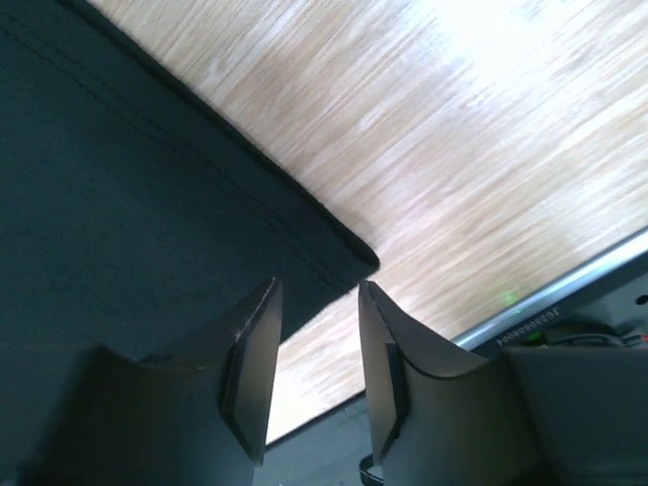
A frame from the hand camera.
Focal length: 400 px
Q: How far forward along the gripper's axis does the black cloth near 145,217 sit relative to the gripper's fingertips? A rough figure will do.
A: around 0.04 metres
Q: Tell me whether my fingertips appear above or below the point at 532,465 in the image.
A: above
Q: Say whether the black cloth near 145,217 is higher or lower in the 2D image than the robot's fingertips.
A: higher
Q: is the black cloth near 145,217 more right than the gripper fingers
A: no
